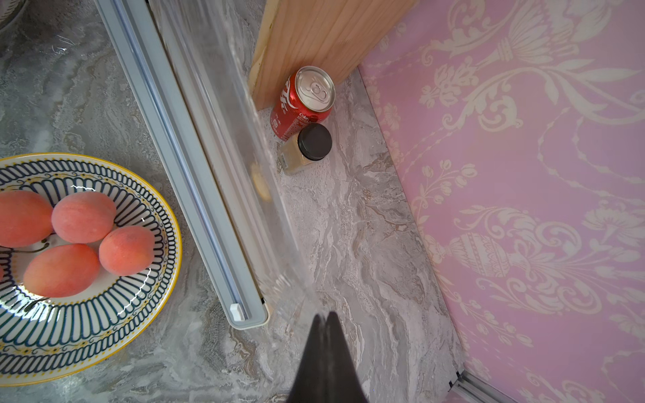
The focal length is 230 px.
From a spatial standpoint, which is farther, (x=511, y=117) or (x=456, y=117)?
(x=456, y=117)

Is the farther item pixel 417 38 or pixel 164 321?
pixel 417 38

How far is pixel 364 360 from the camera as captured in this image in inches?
15.96

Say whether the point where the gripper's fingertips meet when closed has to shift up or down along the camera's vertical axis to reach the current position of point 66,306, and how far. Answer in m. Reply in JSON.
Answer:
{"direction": "down", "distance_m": 0.058}

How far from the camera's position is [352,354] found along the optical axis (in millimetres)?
396

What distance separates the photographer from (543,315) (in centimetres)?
35.2

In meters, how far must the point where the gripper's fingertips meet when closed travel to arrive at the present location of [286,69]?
0.27

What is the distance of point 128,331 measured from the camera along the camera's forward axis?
24.6 centimetres

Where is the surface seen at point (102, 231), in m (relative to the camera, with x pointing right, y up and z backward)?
(-0.229, -0.033, -0.234)

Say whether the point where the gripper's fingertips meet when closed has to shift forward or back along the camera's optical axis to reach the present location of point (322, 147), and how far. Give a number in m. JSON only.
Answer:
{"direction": "forward", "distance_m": 0.190}

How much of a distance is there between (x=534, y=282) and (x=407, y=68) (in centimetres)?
37.7

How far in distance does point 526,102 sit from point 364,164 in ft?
0.79

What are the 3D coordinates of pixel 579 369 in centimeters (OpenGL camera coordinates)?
(38.3, -24.1, -33.7)

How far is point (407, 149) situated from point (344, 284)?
273 millimetres

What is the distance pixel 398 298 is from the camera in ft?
1.48

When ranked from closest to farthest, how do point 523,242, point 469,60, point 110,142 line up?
1. point 110,142
2. point 469,60
3. point 523,242

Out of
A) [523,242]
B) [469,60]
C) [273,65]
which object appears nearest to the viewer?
[273,65]

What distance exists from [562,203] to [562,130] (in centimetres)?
8.7

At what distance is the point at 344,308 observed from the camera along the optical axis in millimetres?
397

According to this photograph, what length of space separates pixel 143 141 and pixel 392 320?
493 millimetres

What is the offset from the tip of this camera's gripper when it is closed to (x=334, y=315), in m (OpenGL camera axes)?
(0.004, 0.007, 0.006)

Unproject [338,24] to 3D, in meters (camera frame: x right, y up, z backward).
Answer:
(0.016, 0.172, -0.240)

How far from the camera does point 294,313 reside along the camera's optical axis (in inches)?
14.08

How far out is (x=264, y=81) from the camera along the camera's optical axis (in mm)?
279

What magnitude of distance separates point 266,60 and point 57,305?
1.077ft

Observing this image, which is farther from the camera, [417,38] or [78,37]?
[417,38]

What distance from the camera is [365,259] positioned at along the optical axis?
42.6 cm
